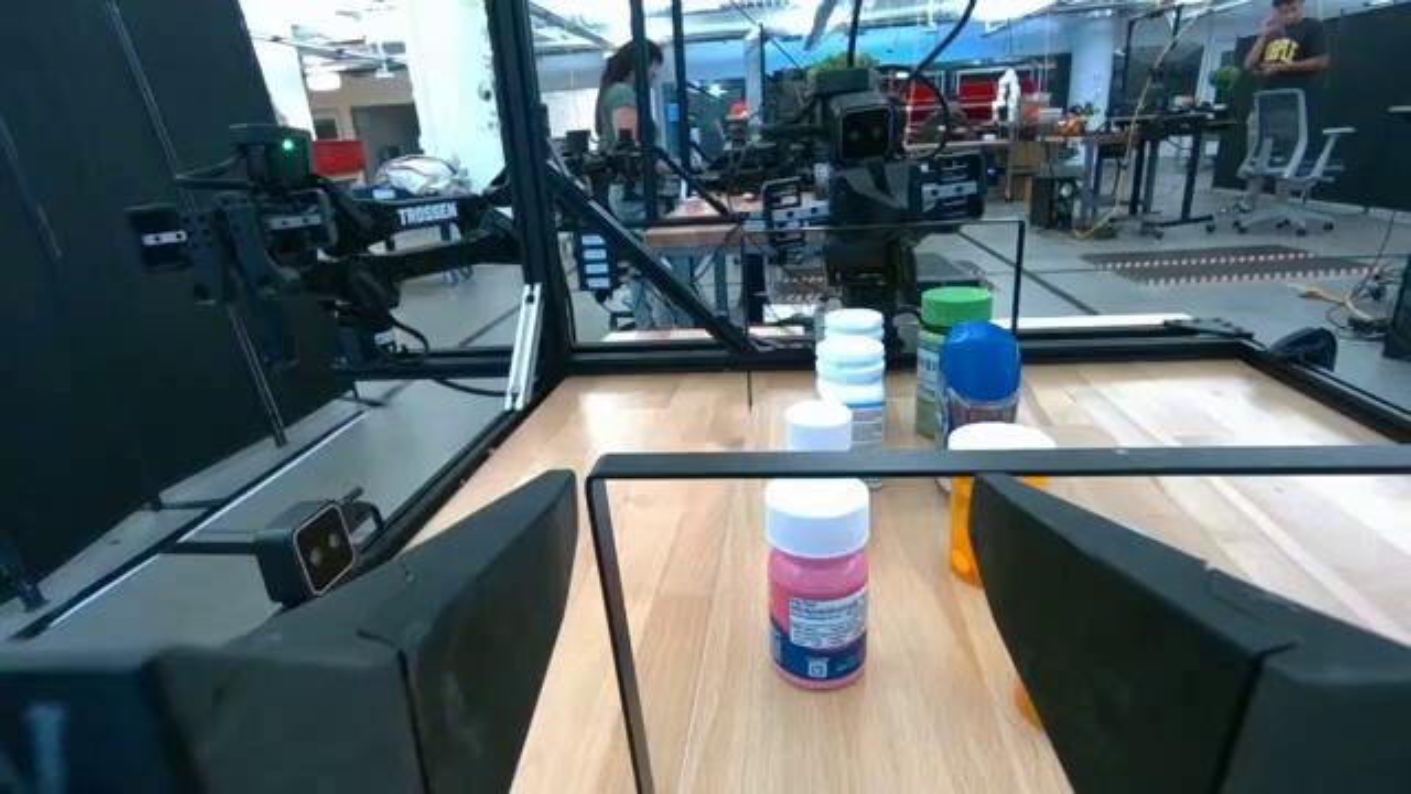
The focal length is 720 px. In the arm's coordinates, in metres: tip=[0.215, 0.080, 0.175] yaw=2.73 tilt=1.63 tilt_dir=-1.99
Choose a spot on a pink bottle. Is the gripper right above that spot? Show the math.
Pink bottle: at (816, 508)
Spot straight below the gripper: below the image
Offset right in the image: about 0.025 m
Offset up in the image: about 0.136 m
Image right, in the arm's axes = (cos(yaw), sin(yaw)) = (cos(2.73), sin(2.73)) = (-0.916, 0.400)
Image up, in the arm's axes = (-sin(yaw), cos(yaw)) = (-0.400, -0.916)
Move = offset right * image right + offset up * image up = 0.025 * (-0.916, 0.400) + 0.136 * (-0.400, -0.916) = (-0.077, -0.115) m
Goal = tip + move = (0.215, 0.080) + (-0.077, -0.115) = (0.138, -0.035) m
Distance to move = sqrt((-0.077)^2 + (-0.115)^2) = 0.138 m
Lined up (within 0.02 m)? 0.138 >= 0.02, so no
